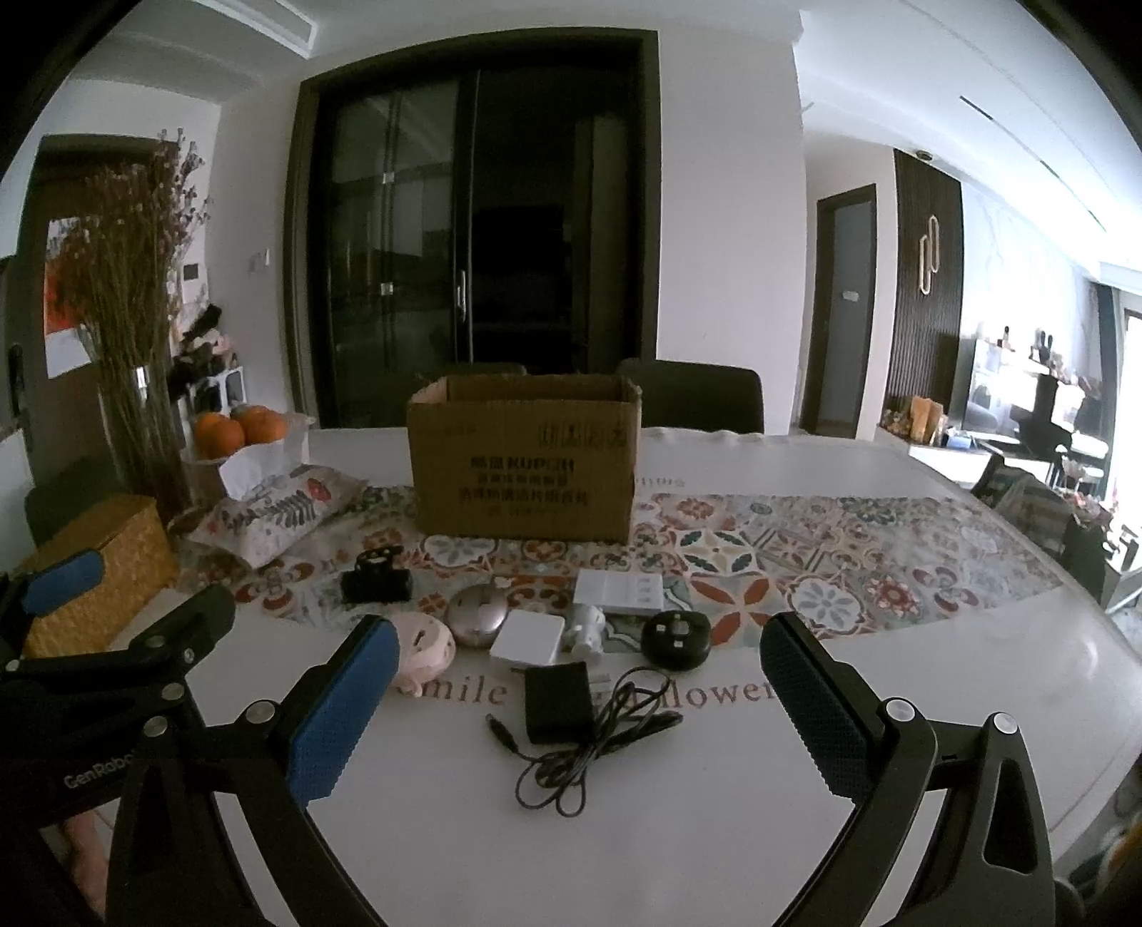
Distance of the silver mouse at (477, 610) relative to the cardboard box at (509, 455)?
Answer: About 16.2 centimetres.
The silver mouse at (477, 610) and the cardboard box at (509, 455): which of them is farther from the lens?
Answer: the cardboard box
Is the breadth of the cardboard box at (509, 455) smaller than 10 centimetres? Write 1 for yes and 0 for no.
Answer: 0
